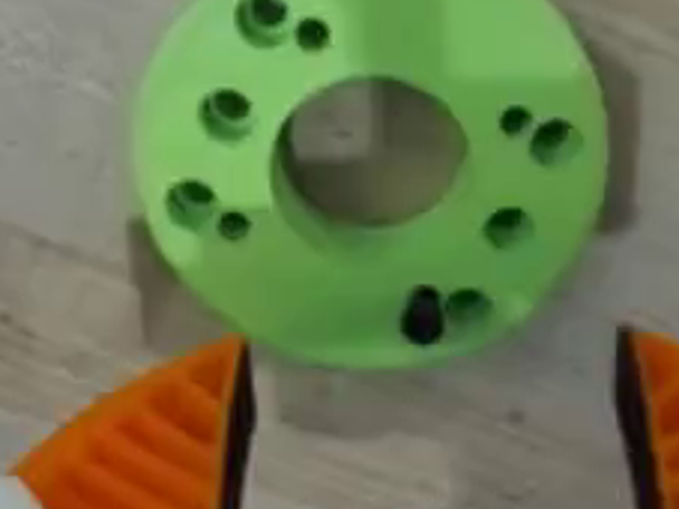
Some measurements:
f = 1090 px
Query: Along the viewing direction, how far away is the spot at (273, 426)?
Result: The camera is 25.4 cm from the spot at (273, 426).
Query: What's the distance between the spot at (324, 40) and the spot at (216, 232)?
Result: approx 4.2 cm
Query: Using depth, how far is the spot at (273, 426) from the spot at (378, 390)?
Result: About 2.6 cm, straight-line.
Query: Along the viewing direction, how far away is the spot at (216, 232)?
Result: 21.0 cm from the camera.
